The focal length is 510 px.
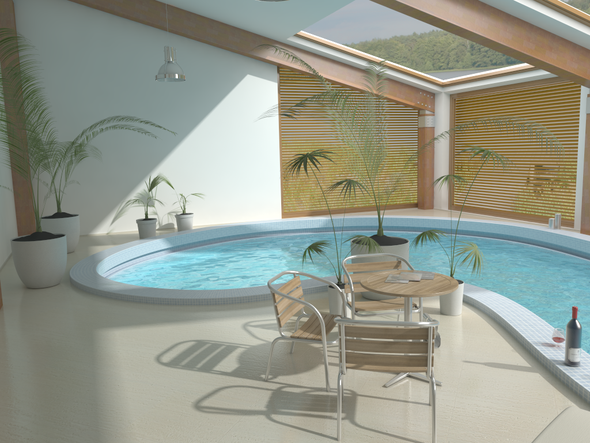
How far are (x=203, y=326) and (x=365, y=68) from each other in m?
9.17

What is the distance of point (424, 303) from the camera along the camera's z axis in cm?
556

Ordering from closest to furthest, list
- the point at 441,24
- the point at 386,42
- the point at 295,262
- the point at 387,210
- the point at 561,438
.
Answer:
the point at 561,438, the point at 441,24, the point at 295,262, the point at 387,210, the point at 386,42

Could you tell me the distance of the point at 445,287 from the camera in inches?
140

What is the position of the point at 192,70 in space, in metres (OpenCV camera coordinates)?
(-2.27, -3.35, 11.32)

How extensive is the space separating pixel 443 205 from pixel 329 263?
5.99 meters

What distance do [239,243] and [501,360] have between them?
7.44 metres

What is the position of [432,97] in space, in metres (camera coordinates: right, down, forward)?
(3.63, -3.27, 13.45)

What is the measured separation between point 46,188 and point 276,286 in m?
6.71

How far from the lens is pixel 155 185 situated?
34.6ft

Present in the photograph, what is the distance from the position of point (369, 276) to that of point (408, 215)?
9.12 meters

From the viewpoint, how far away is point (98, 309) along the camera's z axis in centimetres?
566

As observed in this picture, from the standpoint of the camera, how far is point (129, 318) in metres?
5.33

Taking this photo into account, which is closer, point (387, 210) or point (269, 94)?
point (269, 94)

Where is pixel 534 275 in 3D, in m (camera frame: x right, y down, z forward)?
(3.57, 0.80, 7.63)

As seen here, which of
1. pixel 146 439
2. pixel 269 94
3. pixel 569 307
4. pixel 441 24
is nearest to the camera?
pixel 146 439

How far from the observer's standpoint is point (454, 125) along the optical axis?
13.3 meters

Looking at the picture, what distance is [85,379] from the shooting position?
3.90 m

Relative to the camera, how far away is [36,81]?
10186 mm

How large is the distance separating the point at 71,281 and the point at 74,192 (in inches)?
174

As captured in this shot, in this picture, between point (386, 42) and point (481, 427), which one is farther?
point (386, 42)

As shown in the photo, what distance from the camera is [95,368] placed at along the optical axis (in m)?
4.10

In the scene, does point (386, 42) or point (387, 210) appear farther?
point (386, 42)
